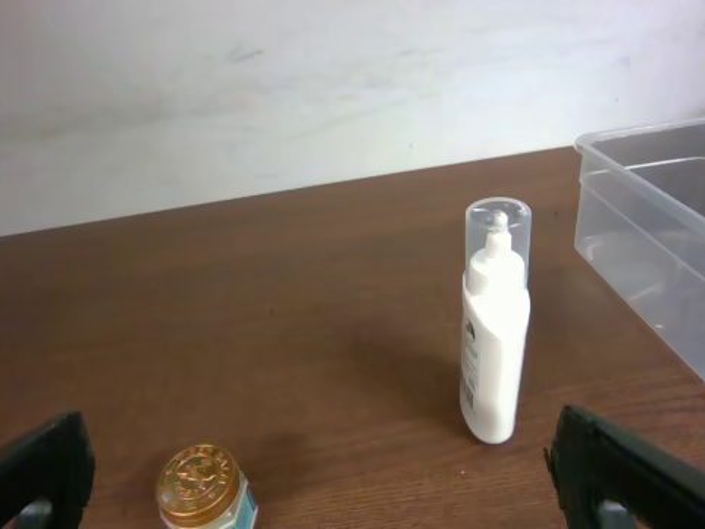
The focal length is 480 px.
Operator: Starting a slow downward pan at the top of the picture, which would a viewer see before the other: the jar or the bottle at (495, 299)?
Robot: the bottle
Operator: After rotating the image 360 degrees, is the jar on the left or right of the bottle at (495, 299)?
Robot: left
Operator: Which side edge of the image is the jar not nearer to than the bottle at (495, 299), left or right?
Robot: right
Operator: Working up from the photo's lower edge, would the jar be met later than the bottle at (495, 299)?
Robot: no
